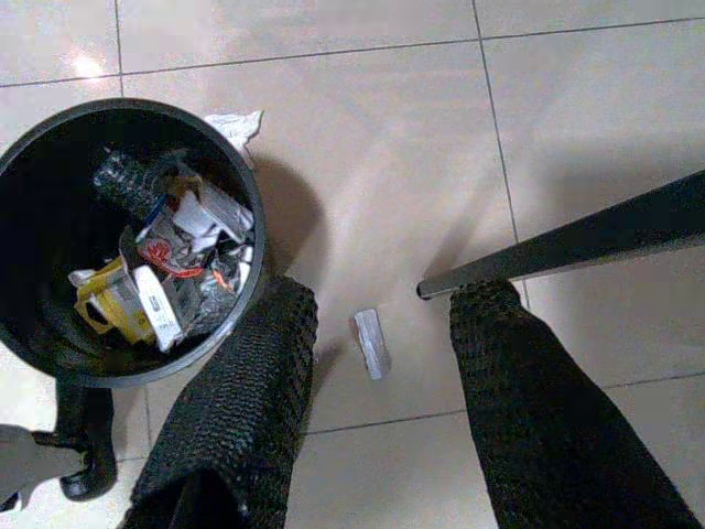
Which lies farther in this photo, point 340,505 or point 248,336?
point 340,505

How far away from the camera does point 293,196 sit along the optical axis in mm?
631

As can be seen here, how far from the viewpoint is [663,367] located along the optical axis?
61.6 centimetres

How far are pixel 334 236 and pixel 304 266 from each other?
0.191 feet

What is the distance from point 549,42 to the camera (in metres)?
0.672

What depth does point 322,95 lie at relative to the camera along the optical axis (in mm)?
645

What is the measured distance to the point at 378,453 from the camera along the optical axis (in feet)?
1.939

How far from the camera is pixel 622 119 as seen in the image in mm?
662

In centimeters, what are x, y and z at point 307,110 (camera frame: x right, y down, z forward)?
(-6.2, -21.4, 64.2)

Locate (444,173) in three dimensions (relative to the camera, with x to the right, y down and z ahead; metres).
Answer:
(0.134, -0.123, 0.640)

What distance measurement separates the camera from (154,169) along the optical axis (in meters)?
0.467

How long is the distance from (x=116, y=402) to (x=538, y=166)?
671mm

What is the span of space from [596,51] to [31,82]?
832mm

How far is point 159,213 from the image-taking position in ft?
1.465

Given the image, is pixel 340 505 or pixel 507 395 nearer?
pixel 507 395

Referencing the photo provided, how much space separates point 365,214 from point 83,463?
18.54 inches

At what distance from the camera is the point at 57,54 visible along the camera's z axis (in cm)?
64.0

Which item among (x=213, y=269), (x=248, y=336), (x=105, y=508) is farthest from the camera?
(x=105, y=508)

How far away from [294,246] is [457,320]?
52.6cm

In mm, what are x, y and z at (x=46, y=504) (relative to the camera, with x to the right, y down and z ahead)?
(-392, 316, 577)

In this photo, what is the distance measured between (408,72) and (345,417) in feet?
1.635

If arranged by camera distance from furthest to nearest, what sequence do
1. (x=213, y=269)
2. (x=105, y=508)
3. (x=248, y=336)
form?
(x=105, y=508) > (x=213, y=269) > (x=248, y=336)

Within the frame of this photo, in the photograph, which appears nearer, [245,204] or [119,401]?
[245,204]
